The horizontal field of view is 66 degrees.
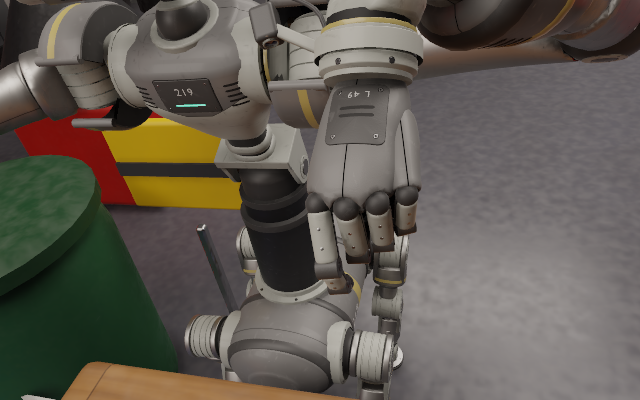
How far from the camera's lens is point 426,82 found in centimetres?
317.5

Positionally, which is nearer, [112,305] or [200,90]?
[200,90]

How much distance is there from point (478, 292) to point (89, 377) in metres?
1.41

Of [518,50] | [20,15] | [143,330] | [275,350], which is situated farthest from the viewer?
[20,15]

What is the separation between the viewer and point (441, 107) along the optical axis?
2887 mm

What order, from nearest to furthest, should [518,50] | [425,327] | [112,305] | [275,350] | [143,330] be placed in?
[518,50]
[275,350]
[112,305]
[143,330]
[425,327]

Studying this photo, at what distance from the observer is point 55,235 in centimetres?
112.9

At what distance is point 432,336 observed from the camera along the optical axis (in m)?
1.66

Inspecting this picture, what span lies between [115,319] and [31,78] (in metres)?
0.81

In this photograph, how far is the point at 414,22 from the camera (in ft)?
0.96

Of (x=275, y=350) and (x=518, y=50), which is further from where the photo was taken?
(x=275, y=350)

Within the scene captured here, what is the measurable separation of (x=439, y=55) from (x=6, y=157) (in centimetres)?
347.0

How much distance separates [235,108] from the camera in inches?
27.81

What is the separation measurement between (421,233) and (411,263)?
0.589 feet

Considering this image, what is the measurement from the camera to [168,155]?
126.8 cm

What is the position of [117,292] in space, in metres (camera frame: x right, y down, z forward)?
(-0.550, 0.251, 1.342)

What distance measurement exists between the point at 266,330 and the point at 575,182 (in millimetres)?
1705

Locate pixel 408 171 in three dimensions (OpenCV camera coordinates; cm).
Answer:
(4.8, -1.5, 26.8)

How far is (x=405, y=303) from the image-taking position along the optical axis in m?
1.79

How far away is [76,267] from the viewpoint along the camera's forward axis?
1204 mm

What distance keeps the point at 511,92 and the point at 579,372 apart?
185.9 cm

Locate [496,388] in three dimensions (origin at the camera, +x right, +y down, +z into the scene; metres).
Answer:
(0.530, 0.566, 1.482)

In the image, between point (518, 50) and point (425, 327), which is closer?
point (518, 50)
